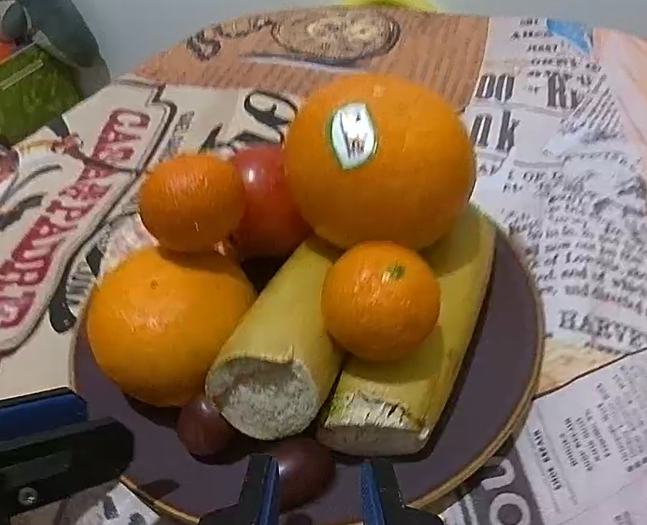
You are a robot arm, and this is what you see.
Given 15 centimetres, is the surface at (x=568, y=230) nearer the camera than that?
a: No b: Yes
a

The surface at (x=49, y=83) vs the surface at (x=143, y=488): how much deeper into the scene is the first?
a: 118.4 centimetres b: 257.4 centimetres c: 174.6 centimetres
a

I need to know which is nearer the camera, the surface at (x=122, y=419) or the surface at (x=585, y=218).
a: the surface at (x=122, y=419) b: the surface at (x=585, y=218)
a

